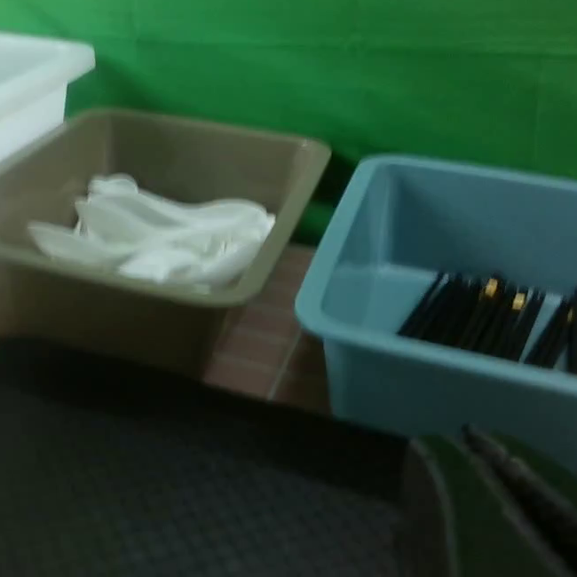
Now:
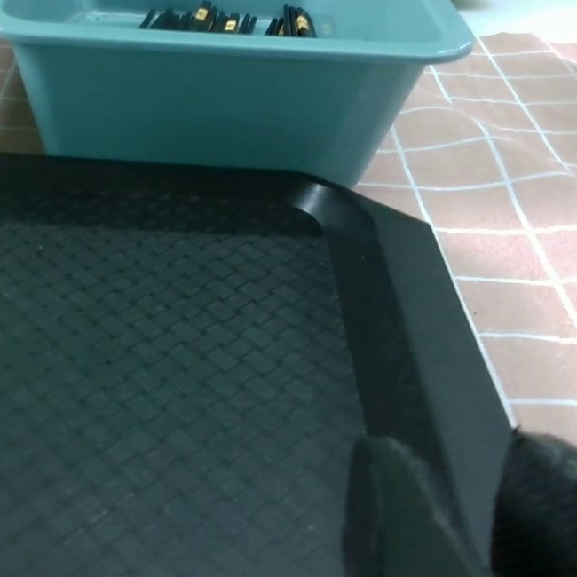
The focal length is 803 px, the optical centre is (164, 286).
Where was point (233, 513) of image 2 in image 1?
out of view
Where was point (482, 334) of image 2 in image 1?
out of view
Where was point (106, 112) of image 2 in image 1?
[394, 397]
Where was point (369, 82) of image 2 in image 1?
out of view
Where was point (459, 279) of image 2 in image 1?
out of view
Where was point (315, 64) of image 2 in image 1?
out of view
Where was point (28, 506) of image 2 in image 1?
out of view
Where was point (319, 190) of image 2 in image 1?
out of view
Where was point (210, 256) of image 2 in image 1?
hidden
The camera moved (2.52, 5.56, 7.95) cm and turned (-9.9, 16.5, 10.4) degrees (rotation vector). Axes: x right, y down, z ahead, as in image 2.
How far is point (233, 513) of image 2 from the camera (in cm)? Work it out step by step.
Same point in image 1: out of view, so can't triangulate
Depth ≈ 26.6 cm
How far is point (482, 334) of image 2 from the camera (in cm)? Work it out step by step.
Same point in image 1: out of view, so can't triangulate
Depth ≈ 36.1 cm
